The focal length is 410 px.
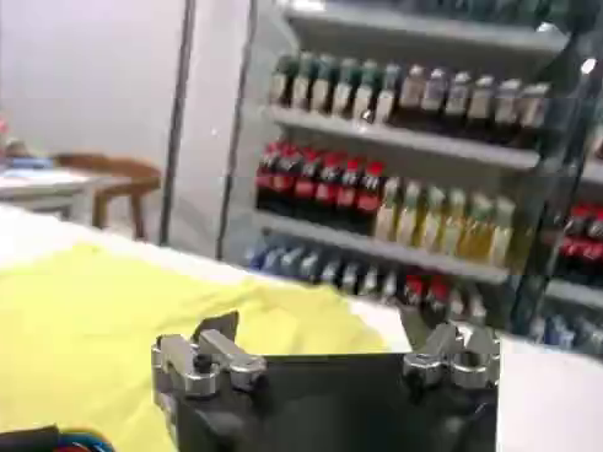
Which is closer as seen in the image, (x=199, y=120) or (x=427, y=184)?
(x=427, y=184)

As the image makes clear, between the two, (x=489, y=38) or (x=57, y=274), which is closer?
(x=57, y=274)

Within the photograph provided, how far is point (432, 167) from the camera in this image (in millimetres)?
1302

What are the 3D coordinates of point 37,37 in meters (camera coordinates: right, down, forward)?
(-1.541, -1.099, 2.419)

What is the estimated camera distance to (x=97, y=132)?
240.4 centimetres

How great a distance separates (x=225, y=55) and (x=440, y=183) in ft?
4.31

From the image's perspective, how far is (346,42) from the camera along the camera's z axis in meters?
1.32

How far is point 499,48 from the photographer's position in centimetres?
118.0

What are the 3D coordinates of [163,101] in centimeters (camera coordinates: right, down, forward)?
(-73.7, -66.8, 221.2)

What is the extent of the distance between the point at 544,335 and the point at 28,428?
1.23 m

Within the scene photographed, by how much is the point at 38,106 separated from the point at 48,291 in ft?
8.50

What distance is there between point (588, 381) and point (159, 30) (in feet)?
7.66

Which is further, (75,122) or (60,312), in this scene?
(75,122)

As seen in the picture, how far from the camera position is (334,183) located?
120.9cm

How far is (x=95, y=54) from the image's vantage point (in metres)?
2.31

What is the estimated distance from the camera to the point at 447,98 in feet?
3.81

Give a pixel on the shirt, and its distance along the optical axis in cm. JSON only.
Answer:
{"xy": [63, 332], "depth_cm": 37.5}

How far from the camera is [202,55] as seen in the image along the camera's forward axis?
6.831ft
